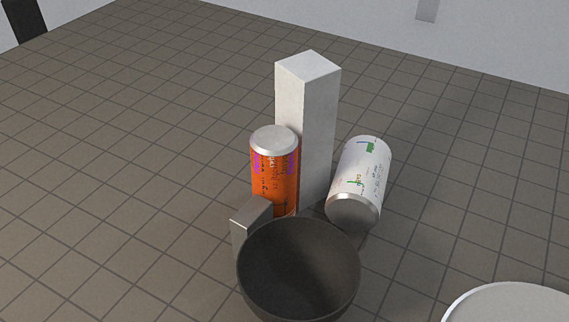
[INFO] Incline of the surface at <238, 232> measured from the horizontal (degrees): 90
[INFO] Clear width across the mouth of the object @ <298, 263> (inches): 4.8
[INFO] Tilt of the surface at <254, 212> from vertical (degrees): 90
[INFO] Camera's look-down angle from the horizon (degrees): 42
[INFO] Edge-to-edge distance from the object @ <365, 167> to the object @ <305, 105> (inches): 0.2
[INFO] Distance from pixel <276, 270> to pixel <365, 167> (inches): 6.5
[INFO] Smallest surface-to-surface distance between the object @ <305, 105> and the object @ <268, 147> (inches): 0.2
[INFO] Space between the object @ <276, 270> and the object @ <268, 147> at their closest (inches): 1.1
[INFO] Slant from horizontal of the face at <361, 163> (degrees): 2
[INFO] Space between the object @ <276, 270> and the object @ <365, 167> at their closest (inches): 1.8
